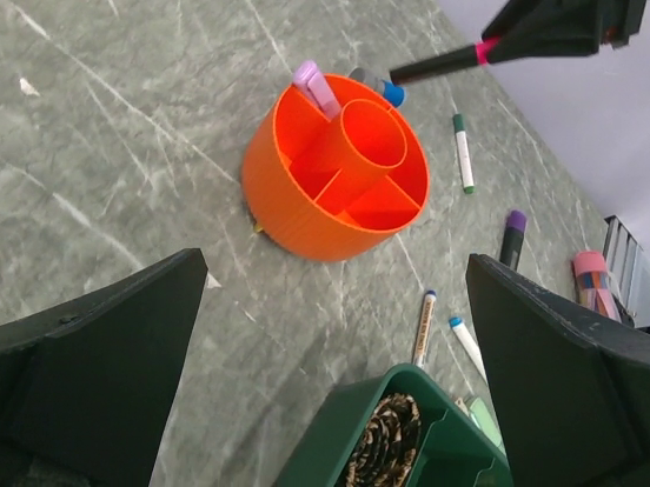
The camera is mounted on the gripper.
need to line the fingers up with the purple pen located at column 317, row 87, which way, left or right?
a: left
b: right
a: left
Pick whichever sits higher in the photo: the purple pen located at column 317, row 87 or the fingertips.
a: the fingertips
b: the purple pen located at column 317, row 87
b: the purple pen located at column 317, row 87
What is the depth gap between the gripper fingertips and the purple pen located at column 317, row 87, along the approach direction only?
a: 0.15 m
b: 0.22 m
b: 0.22 m
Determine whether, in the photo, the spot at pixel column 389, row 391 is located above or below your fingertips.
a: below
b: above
a: below
